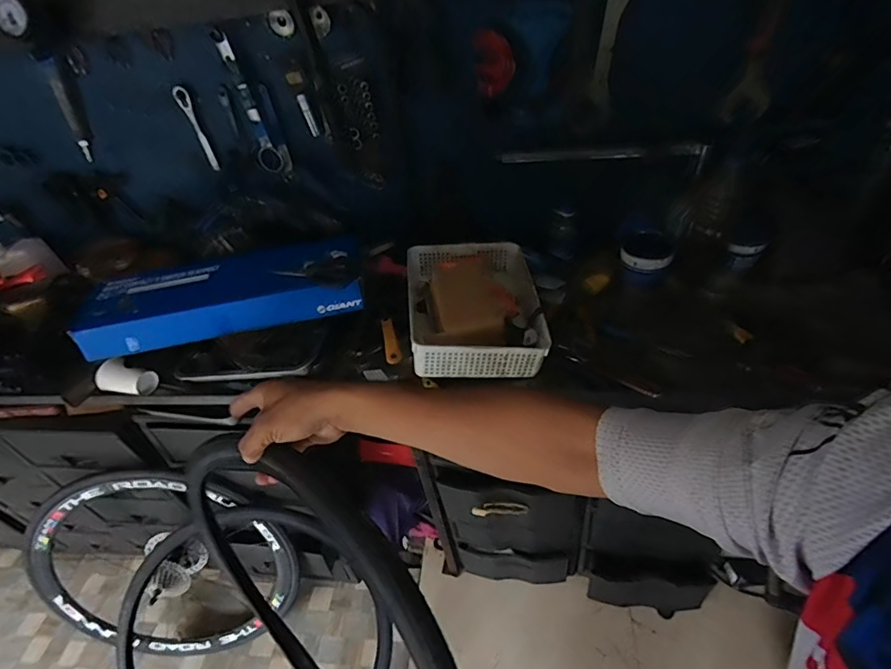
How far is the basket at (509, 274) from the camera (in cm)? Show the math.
Endpoints: (408, 317), (545, 318)
Real size ≈ 27.6 cm
Size in the image = √((545 - 408)² + (318 - 317)²) = 137 px
Focal length ≈ 490 px
Distance = focal length × real size / size in the image = 490 × 27.6 / 137 = 98.7 cm
